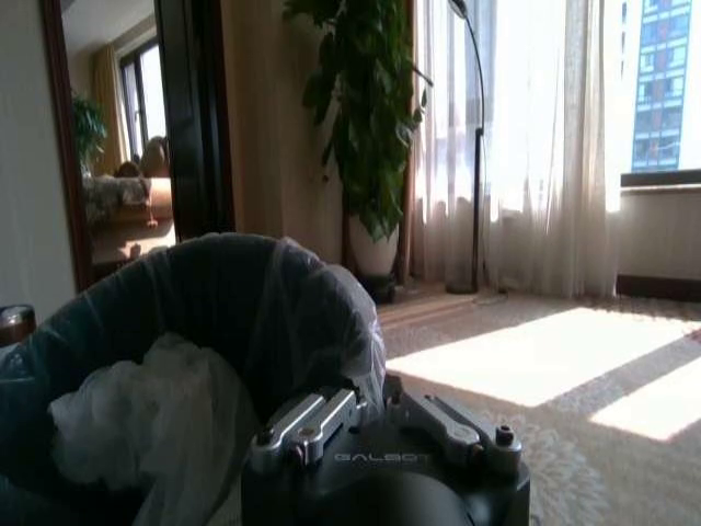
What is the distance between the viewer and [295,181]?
2.296 meters

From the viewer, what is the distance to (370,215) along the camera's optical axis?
207.7 centimetres

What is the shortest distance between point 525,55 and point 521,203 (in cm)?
69.1

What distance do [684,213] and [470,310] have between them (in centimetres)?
121.4

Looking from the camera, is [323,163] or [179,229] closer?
[323,163]

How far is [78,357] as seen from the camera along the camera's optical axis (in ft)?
0.710

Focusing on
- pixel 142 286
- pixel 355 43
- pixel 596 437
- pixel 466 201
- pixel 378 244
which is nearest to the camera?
pixel 142 286

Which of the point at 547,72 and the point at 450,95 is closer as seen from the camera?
the point at 547,72

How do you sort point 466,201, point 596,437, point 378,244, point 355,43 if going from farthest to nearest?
1. point 466,201
2. point 378,244
3. point 355,43
4. point 596,437

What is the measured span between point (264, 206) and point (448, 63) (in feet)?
4.918

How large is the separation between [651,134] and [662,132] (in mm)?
48

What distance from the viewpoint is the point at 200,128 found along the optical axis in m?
2.366

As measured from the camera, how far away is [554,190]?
85.18 inches

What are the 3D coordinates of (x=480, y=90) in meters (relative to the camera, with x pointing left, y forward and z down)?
(-0.841, 2.339, -0.895)

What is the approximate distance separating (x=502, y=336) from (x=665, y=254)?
1155 millimetres

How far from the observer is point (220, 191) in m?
2.363

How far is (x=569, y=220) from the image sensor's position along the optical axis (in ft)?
6.981

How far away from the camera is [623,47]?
2071 millimetres

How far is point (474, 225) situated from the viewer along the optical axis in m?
2.358

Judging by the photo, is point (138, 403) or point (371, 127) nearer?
point (138, 403)

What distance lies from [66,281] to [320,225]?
142.6 cm

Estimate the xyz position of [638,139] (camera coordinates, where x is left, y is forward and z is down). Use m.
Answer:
(-1.713, 2.118, -0.594)

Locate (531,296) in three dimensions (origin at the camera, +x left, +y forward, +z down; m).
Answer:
(-1.118, 2.219, 0.116)
